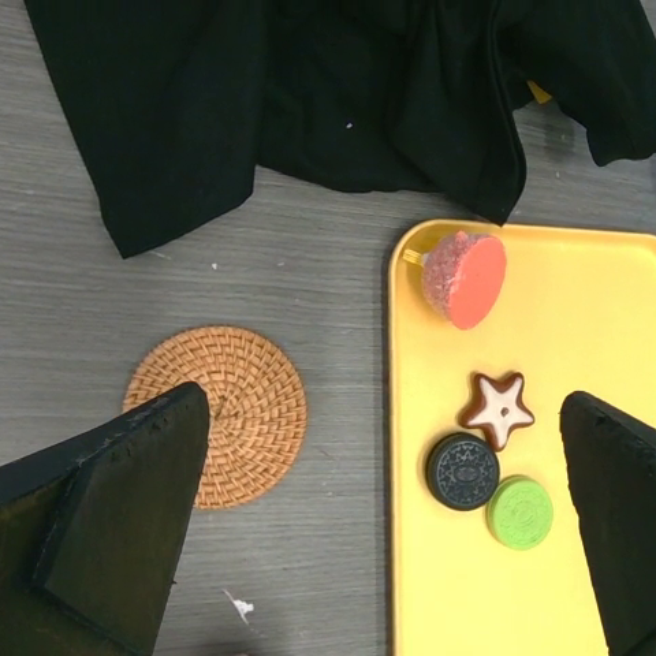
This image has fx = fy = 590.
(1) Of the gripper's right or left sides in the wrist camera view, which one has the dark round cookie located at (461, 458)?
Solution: right
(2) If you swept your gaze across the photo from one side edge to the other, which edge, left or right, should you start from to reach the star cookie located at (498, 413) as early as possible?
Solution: right
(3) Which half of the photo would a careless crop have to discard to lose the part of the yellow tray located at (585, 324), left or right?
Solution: right
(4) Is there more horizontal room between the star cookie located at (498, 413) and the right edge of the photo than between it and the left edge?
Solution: no
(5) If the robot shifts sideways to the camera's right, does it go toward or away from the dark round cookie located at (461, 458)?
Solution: toward
